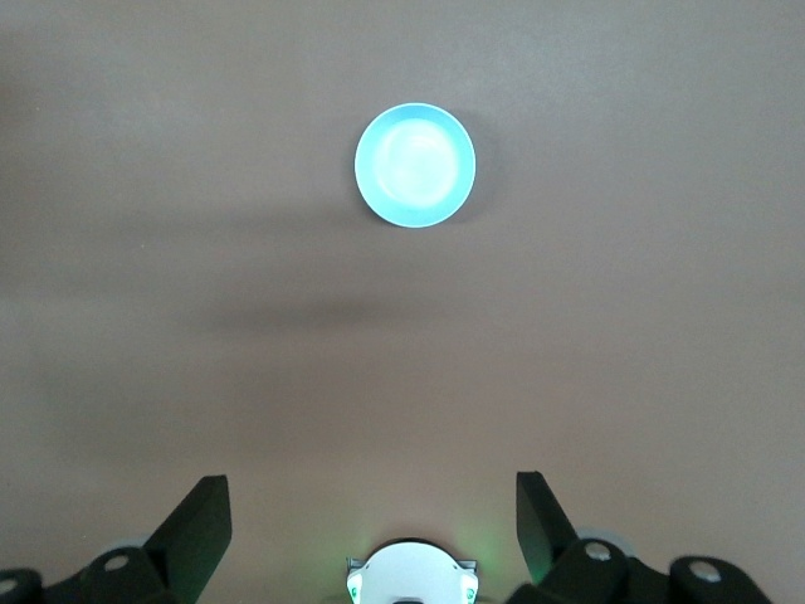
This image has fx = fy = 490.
Planning a pinch grasp on the blue bowl at column 415, row 156: how wide is it?
0.122 m

